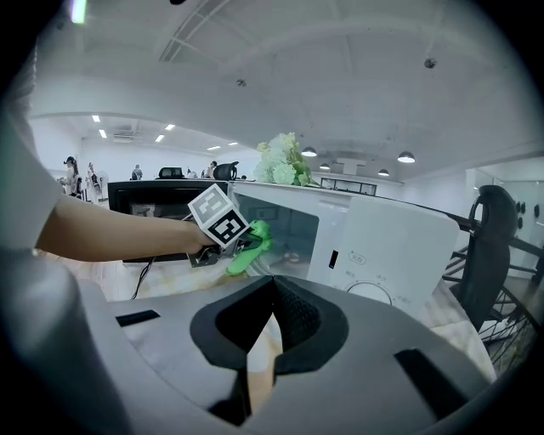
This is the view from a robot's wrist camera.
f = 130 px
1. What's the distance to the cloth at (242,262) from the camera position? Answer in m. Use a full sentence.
The cloth at (242,262) sits 0.30 meters from the camera.
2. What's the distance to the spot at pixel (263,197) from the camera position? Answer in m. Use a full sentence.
The spot at pixel (263,197) sits 0.23 meters from the camera.
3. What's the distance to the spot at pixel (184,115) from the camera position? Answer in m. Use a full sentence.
The spot at pixel (184,115) sits 2.07 meters from the camera.
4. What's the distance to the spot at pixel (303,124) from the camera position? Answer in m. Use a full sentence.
The spot at pixel (303,124) sits 3.72 meters from the camera.
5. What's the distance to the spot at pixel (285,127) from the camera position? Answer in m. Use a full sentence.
The spot at pixel (285,127) sits 3.95 meters from the camera.
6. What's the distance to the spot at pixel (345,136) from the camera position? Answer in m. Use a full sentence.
The spot at pixel (345,136) sits 3.75 meters from the camera.
